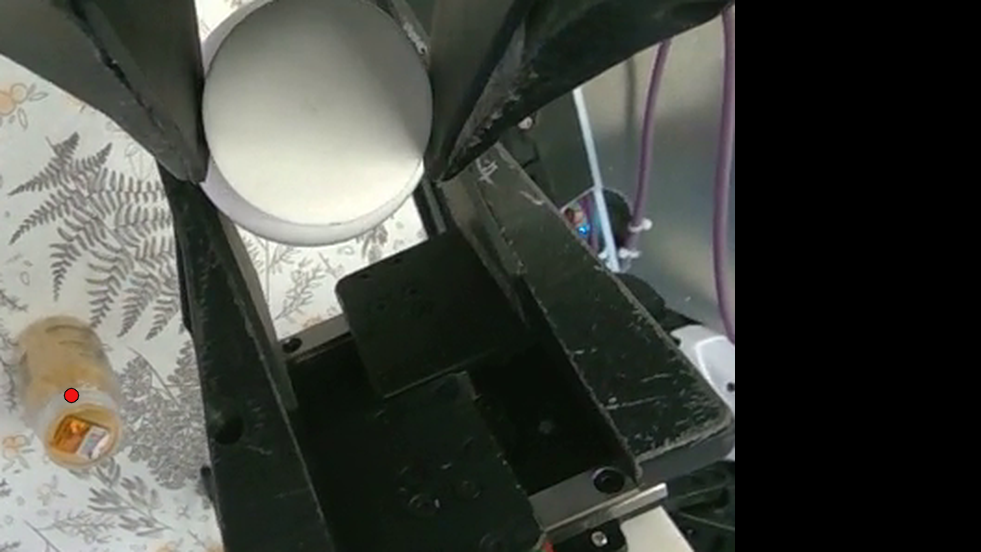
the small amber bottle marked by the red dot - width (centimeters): 5
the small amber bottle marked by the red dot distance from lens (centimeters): 40
